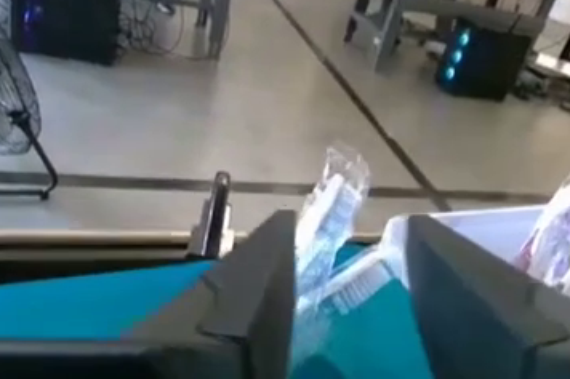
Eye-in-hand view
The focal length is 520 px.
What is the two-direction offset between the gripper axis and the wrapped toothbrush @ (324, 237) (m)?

left 0.001 m and down 0.053 m

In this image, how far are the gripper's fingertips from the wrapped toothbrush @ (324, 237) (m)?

about 0.111 m

